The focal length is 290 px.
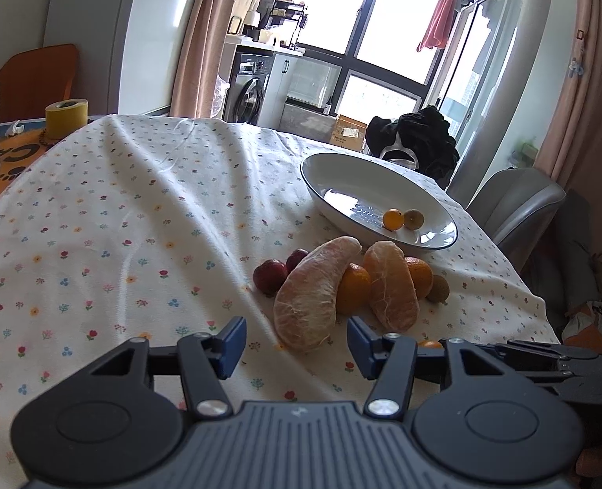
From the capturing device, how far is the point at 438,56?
2.070m

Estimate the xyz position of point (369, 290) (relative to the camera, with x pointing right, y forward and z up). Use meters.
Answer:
(0.051, 0.210, -0.034)

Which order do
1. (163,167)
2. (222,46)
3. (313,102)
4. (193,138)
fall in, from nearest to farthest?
(163,167), (193,138), (222,46), (313,102)

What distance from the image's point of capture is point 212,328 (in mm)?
176

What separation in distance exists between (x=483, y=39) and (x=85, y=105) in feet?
7.982

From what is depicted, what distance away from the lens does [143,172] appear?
0.276 m

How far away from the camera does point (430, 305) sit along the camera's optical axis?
0.256 metres

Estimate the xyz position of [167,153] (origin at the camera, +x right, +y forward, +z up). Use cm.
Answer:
(-17.7, 34.8, 12.3)

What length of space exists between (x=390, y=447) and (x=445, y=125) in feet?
4.628

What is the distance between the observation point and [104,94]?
0.707 metres

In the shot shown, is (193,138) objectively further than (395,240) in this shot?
Yes

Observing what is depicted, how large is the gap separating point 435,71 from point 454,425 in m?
2.944

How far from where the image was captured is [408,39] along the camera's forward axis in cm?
207.4

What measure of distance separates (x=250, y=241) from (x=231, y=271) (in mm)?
48

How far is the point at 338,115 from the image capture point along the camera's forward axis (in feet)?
8.019

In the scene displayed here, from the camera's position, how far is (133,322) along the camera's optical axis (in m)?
0.159

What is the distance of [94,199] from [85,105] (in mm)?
268

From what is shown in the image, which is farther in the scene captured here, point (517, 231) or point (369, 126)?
point (369, 126)

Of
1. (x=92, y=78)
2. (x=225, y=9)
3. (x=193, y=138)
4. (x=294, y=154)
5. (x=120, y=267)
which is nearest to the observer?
(x=120, y=267)

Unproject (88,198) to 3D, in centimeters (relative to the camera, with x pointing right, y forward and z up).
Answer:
(-21.1, 23.2, 4.8)

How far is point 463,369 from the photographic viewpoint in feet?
0.222

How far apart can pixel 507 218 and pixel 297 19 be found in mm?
2450

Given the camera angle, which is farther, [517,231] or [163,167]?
[517,231]
